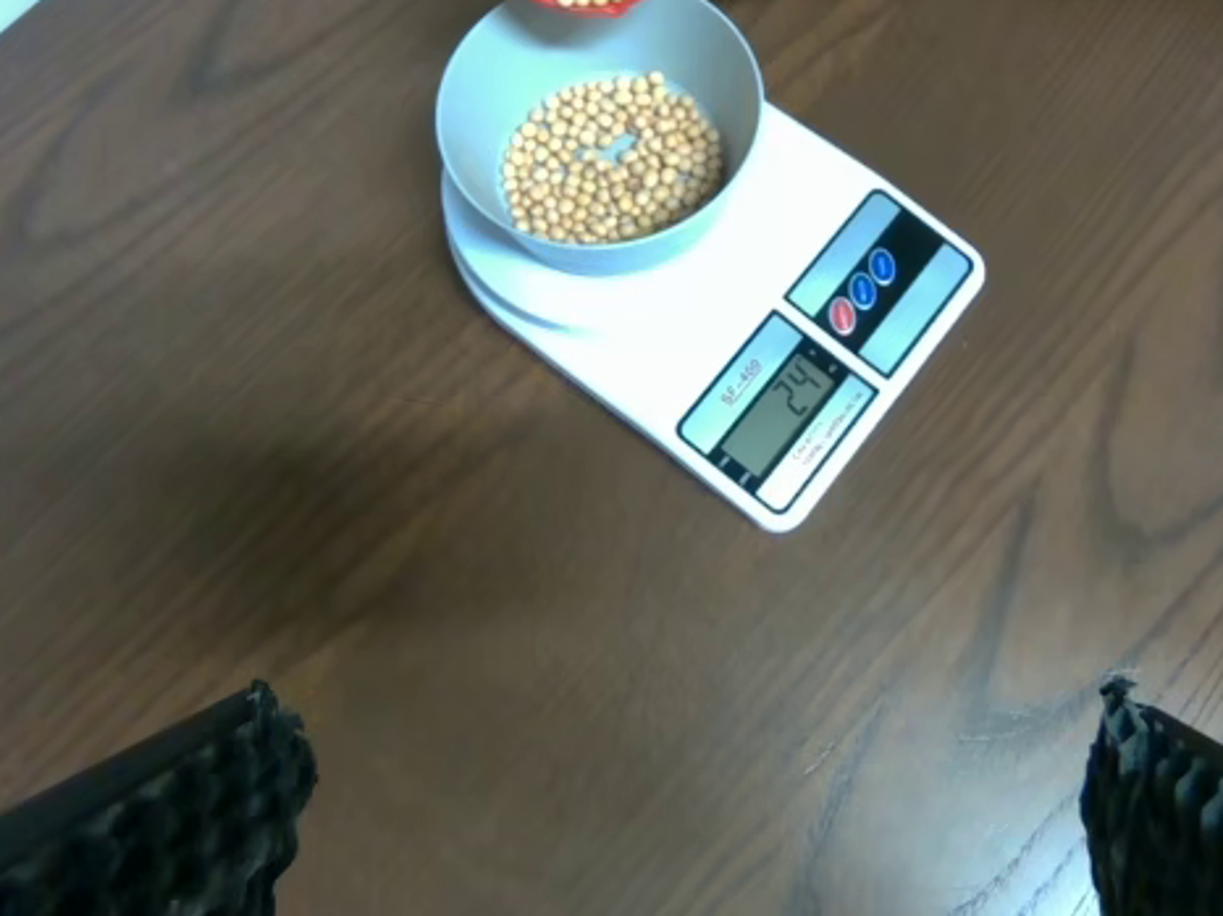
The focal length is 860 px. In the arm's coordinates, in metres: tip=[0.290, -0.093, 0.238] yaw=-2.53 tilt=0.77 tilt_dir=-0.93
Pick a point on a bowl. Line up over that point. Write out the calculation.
Bowl: at (534, 51)
Spot straight below the gripper: (715, 730)
Gap right in the picture ~ -0.072 m
Gap up in the picture ~ 0.257 m
Picture right, in the arm's axes = (cos(yaw), sin(yaw)) = (cos(-2.53), sin(-2.53)) = (-0.819, -0.574)
Picture up, in the arm's axes = (-sin(yaw), cos(yaw)) = (0.574, -0.819)
Move = gap right * picture right + gap up * picture up = -0.072 * (-0.819, -0.574) + 0.257 * (0.574, -0.819) = (0.206, -0.169) m
Goal = tip + move = (0.290, -0.093) + (0.206, -0.169) = (0.496, -0.262) m
Distance to move = sqrt(0.206**2 + (-0.169)**2) = 0.266 m
Already lined up (within 0.02 m)? 0.266 >= 0.02, so no
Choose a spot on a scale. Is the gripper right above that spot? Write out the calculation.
Scale: at (751, 347)
Spot straight below the gripper: (715, 730)
Gap right in the picture ~ 0.015 m
Gap up in the picture ~ 0.148 m
Picture right, in the arm's axes = (cos(yaw), sin(yaw)) = (cos(-2.53), sin(-2.53)) = (-0.819, -0.574)
Picture up, in the arm's axes = (-sin(yaw), cos(yaw)) = (0.574, -0.819)
Move = gap right * picture right + gap up * picture up = 0.015 * (-0.819, -0.574) + 0.148 * (0.574, -0.819) = (0.073, -0.130) m
Goal = tip + move = (0.290, -0.093) + (0.073, -0.130) = (0.363, -0.223) m
Distance to move = sqrt(0.073**2 + (-0.130)**2) = 0.149 m
Lined up (within 0.02 m)? 0.149 >= 0.02, so no
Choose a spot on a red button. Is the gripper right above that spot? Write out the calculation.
Red button: at (843, 318)
Spot straight below the gripper: (715, 730)
Gap right in the picture ~ 0.053 m
Gap up in the picture ~ 0.163 m
Picture right, in the arm's axes = (cos(yaw), sin(yaw)) = (cos(-2.53), sin(-2.53)) = (-0.819, -0.574)
Picture up, in the arm's axes = (-sin(yaw), cos(yaw)) = (0.574, -0.819)
Move = gap right * picture right + gap up * picture up = 0.053 * (-0.819, -0.574) + 0.163 * (0.574, -0.819) = (0.050, -0.164) m
Goal = tip + move = (0.290, -0.093) + (0.050, -0.164) = (0.340, -0.257) m
Distance to move = sqrt(0.050**2 + (-0.164)**2) = 0.171 m
Lined up (within 0.02 m)? 0.171 >= 0.02, so no
